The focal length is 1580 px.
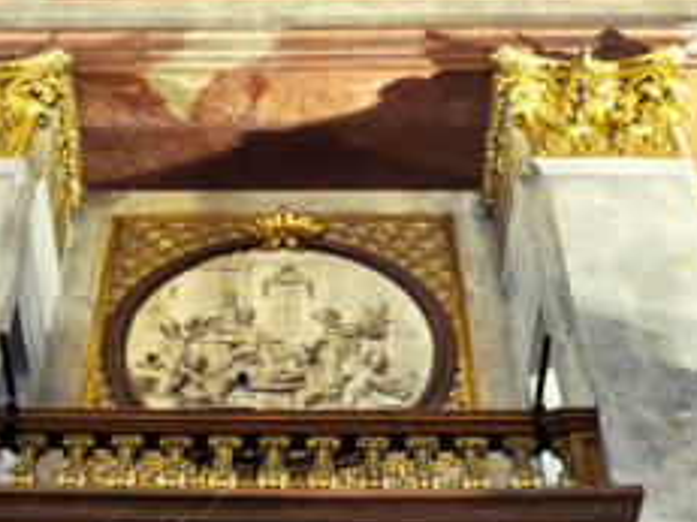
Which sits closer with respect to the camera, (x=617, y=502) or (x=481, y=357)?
(x=617, y=502)

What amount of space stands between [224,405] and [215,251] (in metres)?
1.23

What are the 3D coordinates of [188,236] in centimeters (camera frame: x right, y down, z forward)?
(-89, -13, 871)

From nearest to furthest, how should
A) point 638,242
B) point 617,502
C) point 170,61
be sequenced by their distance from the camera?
point 617,502 → point 638,242 → point 170,61

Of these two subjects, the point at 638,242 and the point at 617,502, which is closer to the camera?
the point at 617,502

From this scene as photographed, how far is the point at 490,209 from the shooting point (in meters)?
8.89

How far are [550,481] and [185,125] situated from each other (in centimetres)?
343

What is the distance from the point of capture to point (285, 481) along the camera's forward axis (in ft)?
19.6

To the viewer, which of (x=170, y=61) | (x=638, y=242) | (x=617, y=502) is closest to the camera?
(x=617, y=502)

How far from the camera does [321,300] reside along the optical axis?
824cm

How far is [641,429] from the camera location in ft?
20.5

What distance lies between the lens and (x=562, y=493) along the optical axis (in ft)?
18.5

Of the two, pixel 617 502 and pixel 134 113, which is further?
pixel 134 113

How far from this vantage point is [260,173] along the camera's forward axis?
9.03 metres

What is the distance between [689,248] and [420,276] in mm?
1667

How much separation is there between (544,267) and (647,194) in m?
0.64

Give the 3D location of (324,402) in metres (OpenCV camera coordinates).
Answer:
(-0.12, 0.68, 7.57)

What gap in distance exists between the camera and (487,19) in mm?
8786

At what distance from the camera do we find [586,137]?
7.92 m

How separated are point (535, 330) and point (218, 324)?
162 cm

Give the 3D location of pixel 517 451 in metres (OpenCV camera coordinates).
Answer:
(0.65, 0.74, 6.23)

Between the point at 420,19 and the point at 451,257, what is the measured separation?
1343mm

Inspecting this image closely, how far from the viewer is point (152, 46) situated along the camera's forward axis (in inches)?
338
